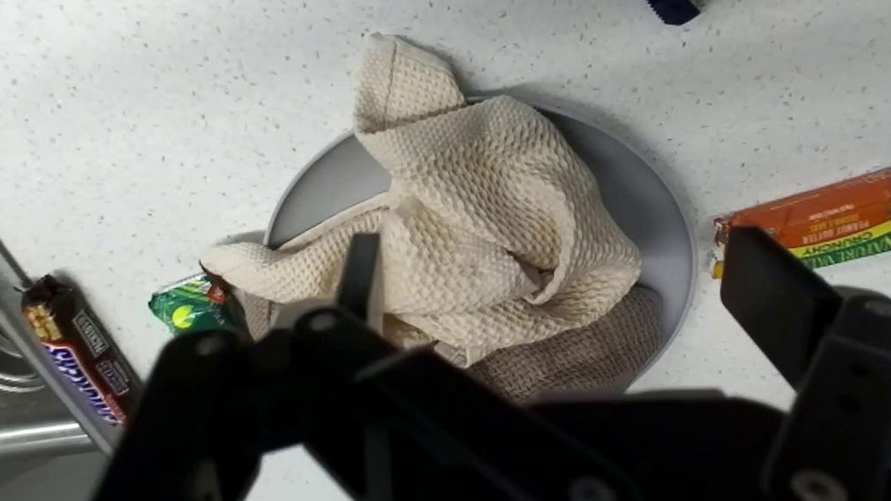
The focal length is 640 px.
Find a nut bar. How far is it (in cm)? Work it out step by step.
Pixel: (871, 214)
Endpoints: (822, 187), (838, 262)
Size in pixels = √((838 − 822)² + (262 − 187)²) = 77 px
Real size ≈ 4.4 cm
Distance = focal length × real size ÷ size in pixels = 640 × 4.4 ÷ 77 = 36.6 cm
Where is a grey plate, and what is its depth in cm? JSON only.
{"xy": [344, 178], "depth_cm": 36.7}
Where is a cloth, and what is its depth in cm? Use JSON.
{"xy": [511, 260], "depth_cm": 29.9}
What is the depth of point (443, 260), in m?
0.302
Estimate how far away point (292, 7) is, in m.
0.323
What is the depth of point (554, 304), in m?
0.327
